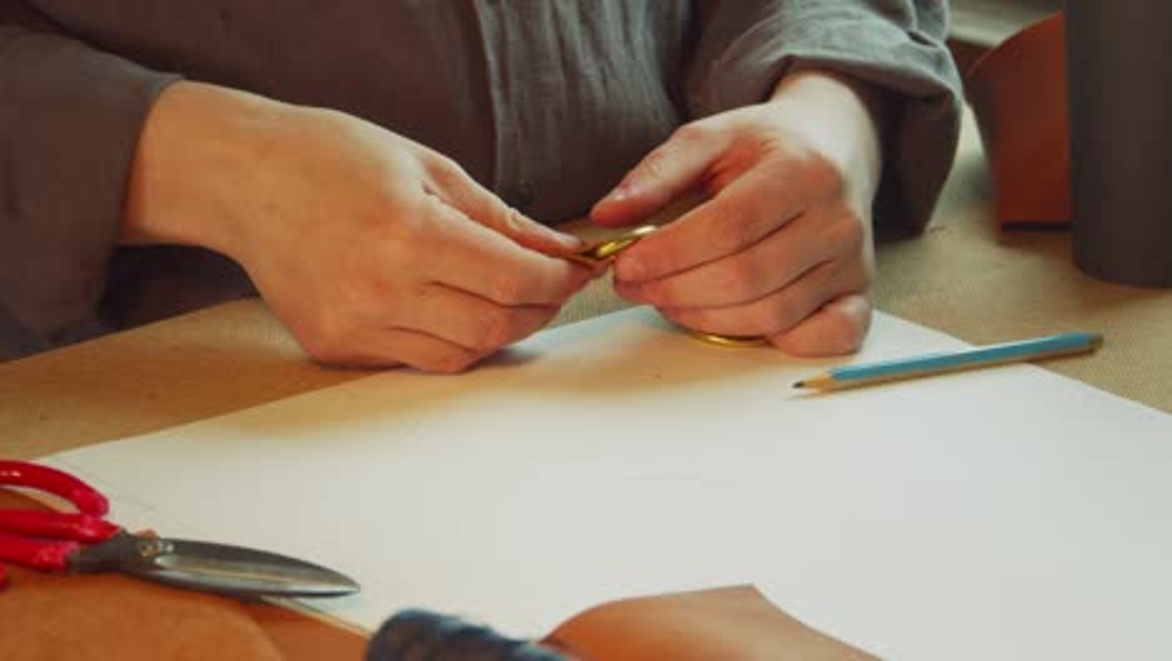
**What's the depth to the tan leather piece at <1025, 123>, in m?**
Close to 1.5 meters.

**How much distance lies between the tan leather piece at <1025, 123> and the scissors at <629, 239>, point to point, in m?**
0.3 meters or so.

